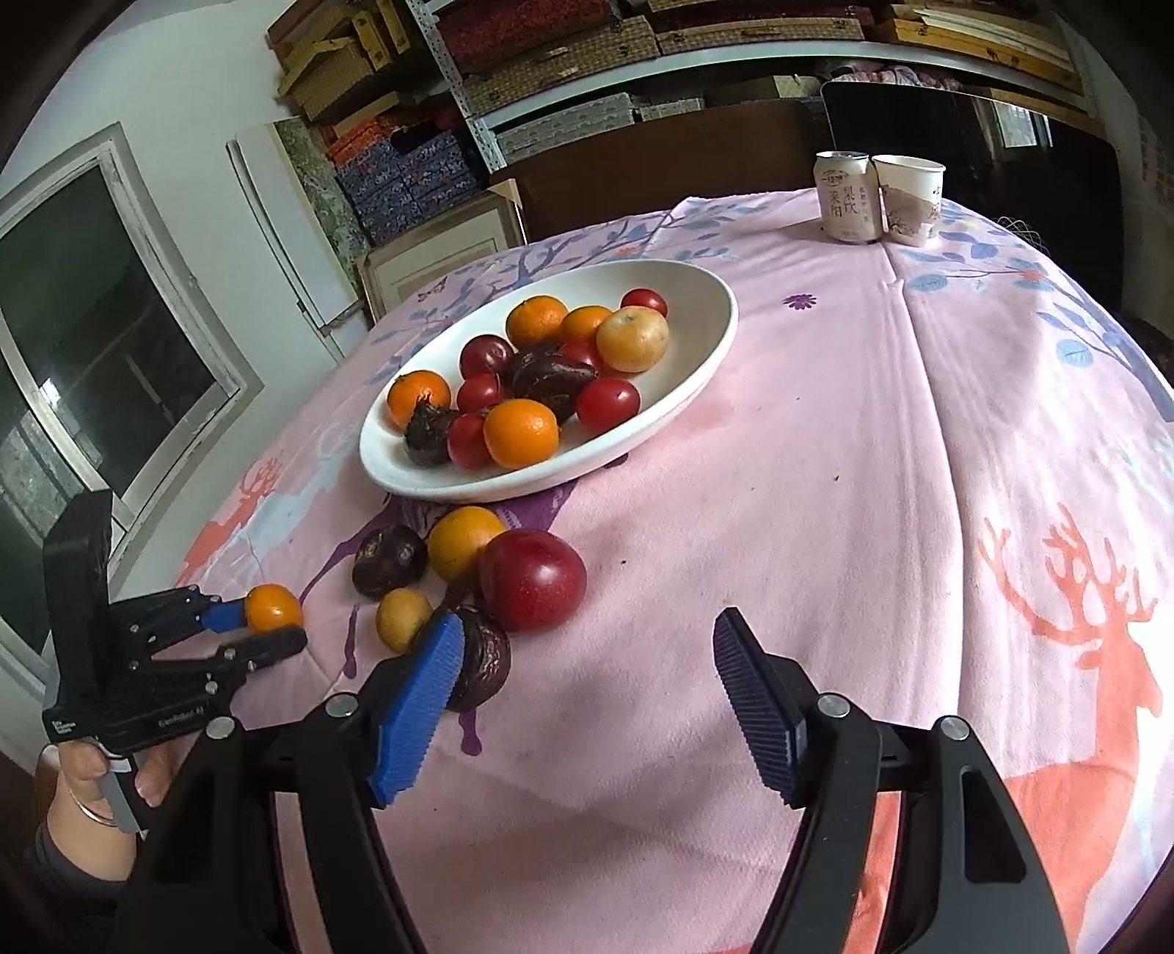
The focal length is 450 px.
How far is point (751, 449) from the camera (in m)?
0.200
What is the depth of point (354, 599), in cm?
22.3
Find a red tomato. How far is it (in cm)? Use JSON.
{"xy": [609, 402], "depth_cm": 20.9}
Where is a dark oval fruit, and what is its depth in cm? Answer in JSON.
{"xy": [486, 647], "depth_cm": 15.3}
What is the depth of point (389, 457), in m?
0.264
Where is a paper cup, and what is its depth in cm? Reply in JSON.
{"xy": [910, 183], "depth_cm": 24.6}
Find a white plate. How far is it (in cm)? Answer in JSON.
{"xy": [703, 310], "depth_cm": 26.1}
